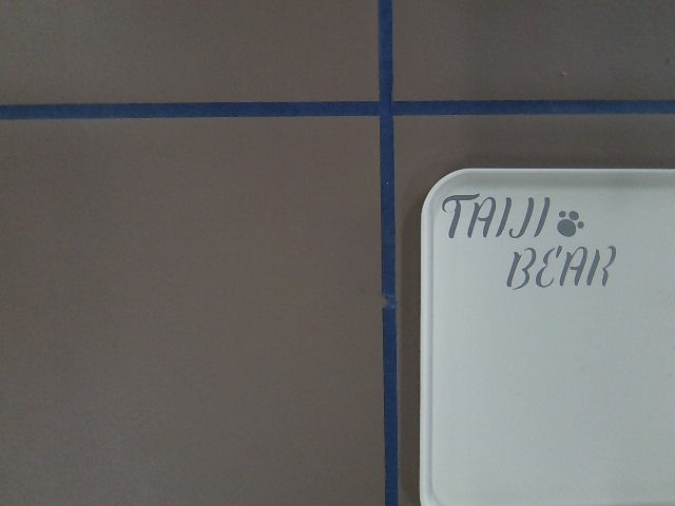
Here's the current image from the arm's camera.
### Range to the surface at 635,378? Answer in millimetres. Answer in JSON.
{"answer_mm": 364}

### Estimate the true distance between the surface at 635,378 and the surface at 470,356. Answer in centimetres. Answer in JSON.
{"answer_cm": 13}

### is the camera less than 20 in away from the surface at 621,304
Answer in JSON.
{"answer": true}

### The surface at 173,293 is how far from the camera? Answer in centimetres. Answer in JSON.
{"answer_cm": 35}

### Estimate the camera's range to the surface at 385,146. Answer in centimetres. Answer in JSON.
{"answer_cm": 35}

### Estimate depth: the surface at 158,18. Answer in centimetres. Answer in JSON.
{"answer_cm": 33}

